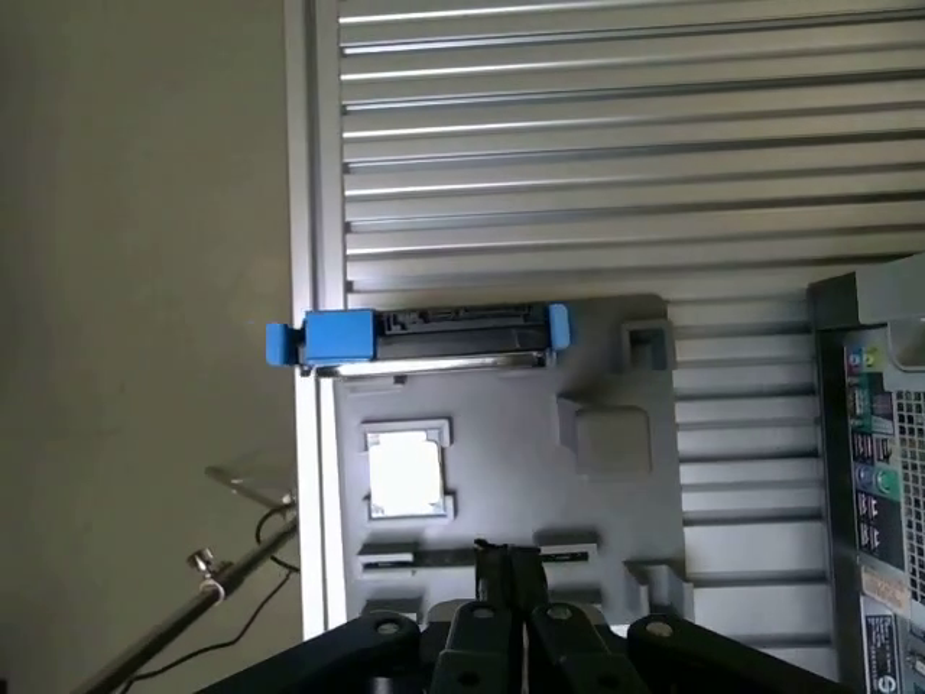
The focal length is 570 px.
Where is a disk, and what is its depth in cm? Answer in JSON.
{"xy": [428, 334], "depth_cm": 21.8}
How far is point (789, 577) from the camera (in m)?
0.356
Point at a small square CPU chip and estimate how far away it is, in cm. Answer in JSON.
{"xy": [403, 476], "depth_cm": 34.9}
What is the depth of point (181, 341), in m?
1.253
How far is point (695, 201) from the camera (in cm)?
36.9
